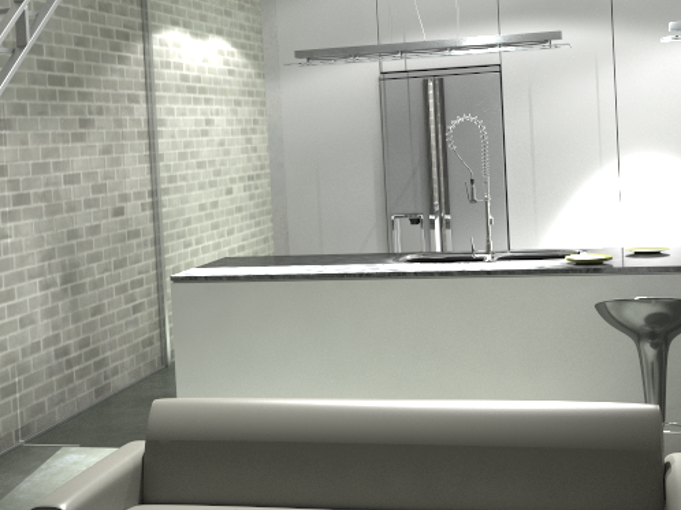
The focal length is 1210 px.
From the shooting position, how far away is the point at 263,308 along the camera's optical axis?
6.05m

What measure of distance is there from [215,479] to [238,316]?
6.00ft

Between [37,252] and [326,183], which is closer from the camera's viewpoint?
[37,252]

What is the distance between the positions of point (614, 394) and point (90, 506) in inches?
107

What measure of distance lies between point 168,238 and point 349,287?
126 inches

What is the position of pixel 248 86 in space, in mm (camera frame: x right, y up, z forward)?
(-659, 1200, 8580)

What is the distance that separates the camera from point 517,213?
7609mm

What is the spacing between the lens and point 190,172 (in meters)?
8.75

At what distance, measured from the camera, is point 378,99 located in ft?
25.3

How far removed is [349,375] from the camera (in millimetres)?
5987

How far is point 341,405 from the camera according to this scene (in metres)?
4.32

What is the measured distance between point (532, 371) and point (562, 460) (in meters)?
1.74

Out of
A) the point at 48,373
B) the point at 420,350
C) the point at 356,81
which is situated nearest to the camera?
the point at 420,350

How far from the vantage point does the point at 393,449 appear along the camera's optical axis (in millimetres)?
4195

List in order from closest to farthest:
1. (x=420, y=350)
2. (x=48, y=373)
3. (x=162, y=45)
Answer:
(x=420, y=350) → (x=48, y=373) → (x=162, y=45)

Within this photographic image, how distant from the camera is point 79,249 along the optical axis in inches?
300

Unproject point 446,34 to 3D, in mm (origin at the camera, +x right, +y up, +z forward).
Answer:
(662, 1379, 7585)

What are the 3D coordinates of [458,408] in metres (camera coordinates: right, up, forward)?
(0.40, -0.52, 4.22)

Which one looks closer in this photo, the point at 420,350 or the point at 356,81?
the point at 420,350

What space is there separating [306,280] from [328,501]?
1.91m

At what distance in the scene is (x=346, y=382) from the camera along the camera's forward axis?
6.00m

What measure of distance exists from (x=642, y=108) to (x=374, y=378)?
263cm

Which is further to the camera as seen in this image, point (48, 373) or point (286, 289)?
point (48, 373)
